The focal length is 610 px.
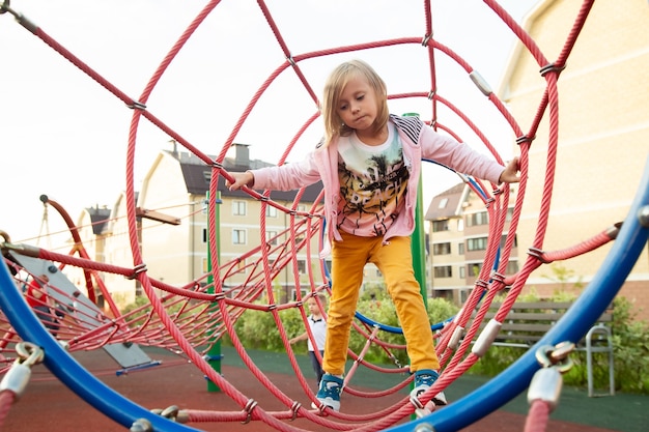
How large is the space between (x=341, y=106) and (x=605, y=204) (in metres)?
9.29

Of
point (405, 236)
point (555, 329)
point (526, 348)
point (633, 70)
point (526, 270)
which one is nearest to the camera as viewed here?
point (555, 329)

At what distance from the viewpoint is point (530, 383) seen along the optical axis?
1043mm

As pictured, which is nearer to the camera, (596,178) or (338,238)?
(338,238)

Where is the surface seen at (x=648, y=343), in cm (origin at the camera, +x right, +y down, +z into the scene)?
(269, 106, 502)

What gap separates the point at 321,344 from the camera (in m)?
5.31

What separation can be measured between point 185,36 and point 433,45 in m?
1.10

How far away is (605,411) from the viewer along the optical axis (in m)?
4.10

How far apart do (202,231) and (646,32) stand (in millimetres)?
21132

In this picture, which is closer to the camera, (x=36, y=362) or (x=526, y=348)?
(x=36, y=362)

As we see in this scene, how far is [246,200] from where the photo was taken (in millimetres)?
27594

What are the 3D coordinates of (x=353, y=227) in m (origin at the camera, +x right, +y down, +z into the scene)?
(0.10, 0.04, 2.09)

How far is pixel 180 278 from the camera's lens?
2630 cm

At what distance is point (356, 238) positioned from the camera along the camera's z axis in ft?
6.93

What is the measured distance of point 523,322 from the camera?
5.84m

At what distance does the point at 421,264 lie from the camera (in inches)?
107

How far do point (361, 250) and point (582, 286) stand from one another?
689 cm

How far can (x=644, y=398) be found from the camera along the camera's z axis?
182 inches

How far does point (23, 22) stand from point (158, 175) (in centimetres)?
2886

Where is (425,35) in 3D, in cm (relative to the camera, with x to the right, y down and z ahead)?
(42, -74, 249)

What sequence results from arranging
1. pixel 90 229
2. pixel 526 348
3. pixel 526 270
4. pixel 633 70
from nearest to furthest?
pixel 526 270, pixel 526 348, pixel 633 70, pixel 90 229

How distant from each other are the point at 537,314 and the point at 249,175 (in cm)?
425

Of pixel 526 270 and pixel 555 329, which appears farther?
pixel 526 270
